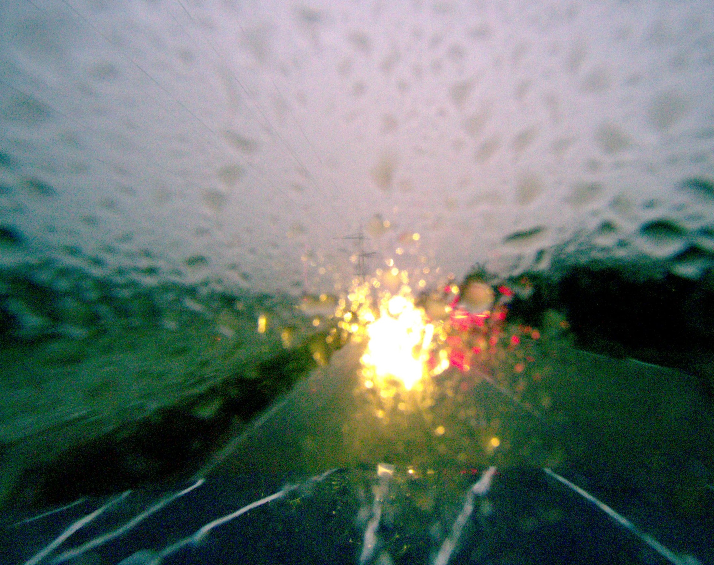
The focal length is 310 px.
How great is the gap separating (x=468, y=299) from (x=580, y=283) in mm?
24847

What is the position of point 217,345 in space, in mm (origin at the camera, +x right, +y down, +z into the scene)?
(-17291, 8176, 41027)

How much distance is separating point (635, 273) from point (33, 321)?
75.5m

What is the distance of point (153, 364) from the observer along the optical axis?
28.3 metres

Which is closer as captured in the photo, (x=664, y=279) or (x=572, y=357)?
(x=572, y=357)

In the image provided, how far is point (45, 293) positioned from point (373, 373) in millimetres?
69266

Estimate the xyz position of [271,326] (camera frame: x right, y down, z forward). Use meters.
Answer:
(-19.59, 10.67, 75.27)

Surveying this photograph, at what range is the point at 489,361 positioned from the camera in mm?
8570

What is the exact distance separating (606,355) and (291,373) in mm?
9287

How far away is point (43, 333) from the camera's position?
60.6 meters

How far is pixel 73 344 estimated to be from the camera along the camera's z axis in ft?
149

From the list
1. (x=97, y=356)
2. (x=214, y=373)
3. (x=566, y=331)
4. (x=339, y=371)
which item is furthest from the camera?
(x=97, y=356)

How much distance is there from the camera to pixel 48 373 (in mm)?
26015

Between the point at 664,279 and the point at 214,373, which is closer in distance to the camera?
the point at 664,279

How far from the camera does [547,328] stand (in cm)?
1866

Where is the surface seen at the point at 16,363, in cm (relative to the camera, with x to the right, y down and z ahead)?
(-3067, 754, 3122)

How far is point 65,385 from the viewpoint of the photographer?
21576 millimetres

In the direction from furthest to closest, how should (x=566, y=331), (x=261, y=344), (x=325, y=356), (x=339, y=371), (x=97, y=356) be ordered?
(x=261, y=344) > (x=97, y=356) > (x=566, y=331) > (x=325, y=356) > (x=339, y=371)

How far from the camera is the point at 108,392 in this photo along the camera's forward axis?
1927cm

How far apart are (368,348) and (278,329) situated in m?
55.5

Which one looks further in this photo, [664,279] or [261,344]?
[261,344]

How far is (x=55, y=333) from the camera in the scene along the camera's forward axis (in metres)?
62.6

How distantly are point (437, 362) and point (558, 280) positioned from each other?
62.4 ft
